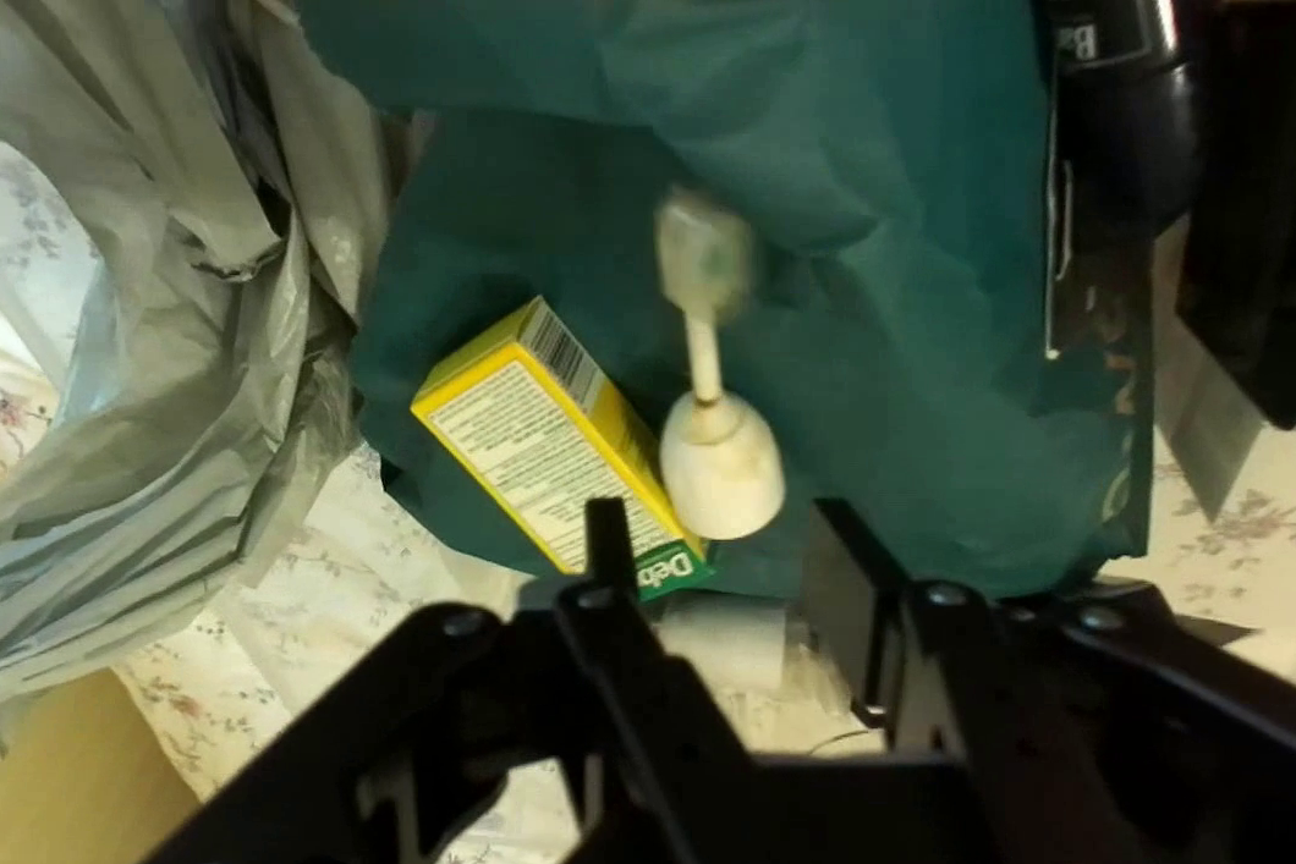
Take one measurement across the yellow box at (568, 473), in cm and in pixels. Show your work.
Real span ≈ 5.3 cm
Endpoints: (513, 519), (637, 417)
Span in the image = √((637 − 513)² + (519 − 417)²) = 161 px
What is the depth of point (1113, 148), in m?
0.23
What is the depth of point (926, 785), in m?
0.09
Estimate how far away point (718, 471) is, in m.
0.25
